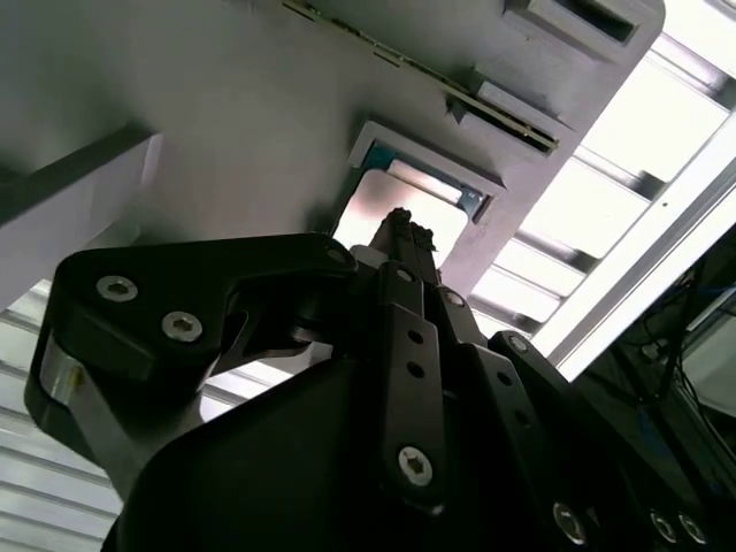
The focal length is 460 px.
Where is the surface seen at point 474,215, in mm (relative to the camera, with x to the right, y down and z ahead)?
(41, -22, 174)

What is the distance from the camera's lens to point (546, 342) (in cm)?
22.6

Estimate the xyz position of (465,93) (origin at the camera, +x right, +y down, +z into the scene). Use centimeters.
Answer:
(3.0, -5.5, 13.8)

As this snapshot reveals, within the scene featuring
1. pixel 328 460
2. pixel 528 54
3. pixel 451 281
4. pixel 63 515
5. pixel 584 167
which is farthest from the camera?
pixel 63 515

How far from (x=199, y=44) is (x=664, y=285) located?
216mm

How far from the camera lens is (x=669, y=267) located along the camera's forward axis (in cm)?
20.0

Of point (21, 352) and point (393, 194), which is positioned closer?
point (393, 194)

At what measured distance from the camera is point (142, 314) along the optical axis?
0.072 m

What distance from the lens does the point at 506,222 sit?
0.185 meters

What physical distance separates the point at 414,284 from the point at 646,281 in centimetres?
14.4

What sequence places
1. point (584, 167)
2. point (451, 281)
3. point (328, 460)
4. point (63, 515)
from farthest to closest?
point (63, 515)
point (451, 281)
point (584, 167)
point (328, 460)

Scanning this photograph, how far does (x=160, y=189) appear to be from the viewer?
0.607 ft

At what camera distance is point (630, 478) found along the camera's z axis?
0.083 m

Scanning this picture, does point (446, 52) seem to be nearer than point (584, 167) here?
Yes

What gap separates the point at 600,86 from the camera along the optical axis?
156 mm

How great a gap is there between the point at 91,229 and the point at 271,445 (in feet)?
0.407

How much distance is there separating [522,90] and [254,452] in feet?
0.485

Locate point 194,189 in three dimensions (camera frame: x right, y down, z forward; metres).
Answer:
(-0.069, -0.034, 0.184)

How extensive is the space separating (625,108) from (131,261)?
0.565 feet

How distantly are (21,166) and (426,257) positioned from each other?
16.8cm

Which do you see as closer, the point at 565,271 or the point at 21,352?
the point at 565,271

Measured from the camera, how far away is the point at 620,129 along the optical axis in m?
0.170

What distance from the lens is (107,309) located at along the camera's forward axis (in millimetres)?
69
